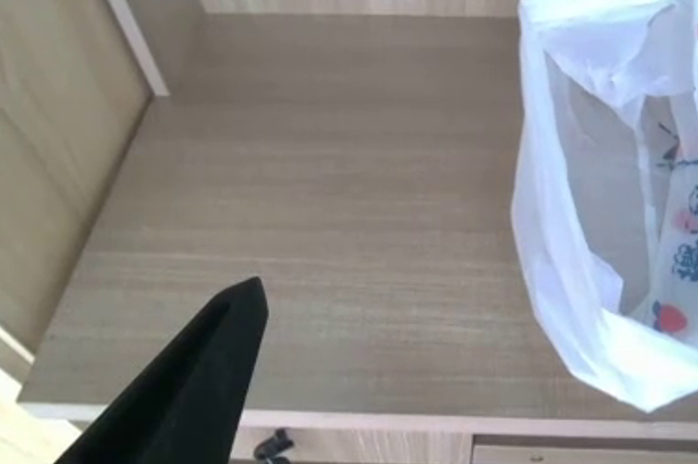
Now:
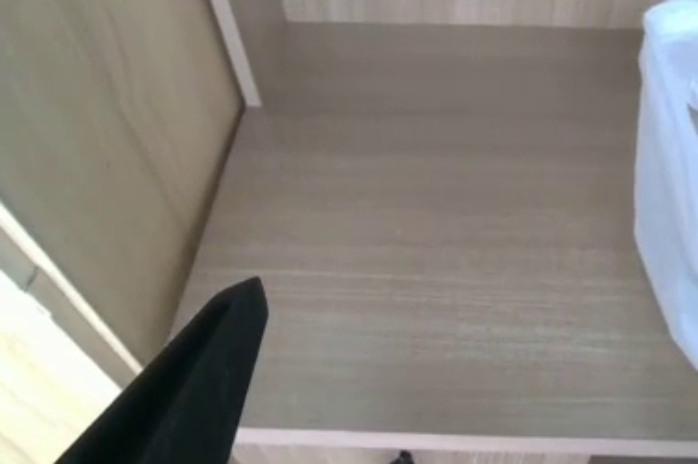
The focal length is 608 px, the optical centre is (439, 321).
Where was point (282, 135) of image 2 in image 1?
[186, 123]
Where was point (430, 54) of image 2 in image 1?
[341, 44]
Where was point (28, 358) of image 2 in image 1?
out of view
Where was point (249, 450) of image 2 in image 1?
hidden
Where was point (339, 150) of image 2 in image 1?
[241, 137]
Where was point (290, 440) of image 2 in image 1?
hidden
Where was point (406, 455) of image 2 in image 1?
[281, 433]
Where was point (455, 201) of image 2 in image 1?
[348, 187]
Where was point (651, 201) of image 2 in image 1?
[521, 184]
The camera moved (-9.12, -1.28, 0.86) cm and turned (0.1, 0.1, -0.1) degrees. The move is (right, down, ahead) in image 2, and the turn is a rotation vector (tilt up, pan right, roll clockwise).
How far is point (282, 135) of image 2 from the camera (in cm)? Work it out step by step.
In image 1: (186, 123)
Lens distortion: small
Corrected for the turn = (186, 123) rotated by (-0.1, -0.1, 0.1) degrees = (185, 124)
Parallax in x = 185 − 282 = -97 px
Pixels from centre = 185 − 439 = -254 px
Depth = (focal length × move right − pixels from centre × move ahead) / parallax = (608 × (-9.12) − (-254) × 0.86) / (-97) = (-5544.96 − (-218.44)) / (-97) = -5326.52 / (-97) = 54.9 cm
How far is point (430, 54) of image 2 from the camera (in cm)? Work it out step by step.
In image 1: (341, 44)
Lens distortion: small
Corrected for the turn = (341, 44) rotated by (-0.1, -0.1, 0.1) degrees = (340, 45)
Parallax in x = 340 − 430 = -90 px
Pixels from centre = 340 − 439 = -99 px
Depth = (focal length × move right − pixels from centre × move ahead) / parallax = (608 × (-9.12) − (-99) × 0.86) / (-90) = (-5544.96 − (-85.14)) / (-90) = -5459.82 / (-90) = 60.7 cm
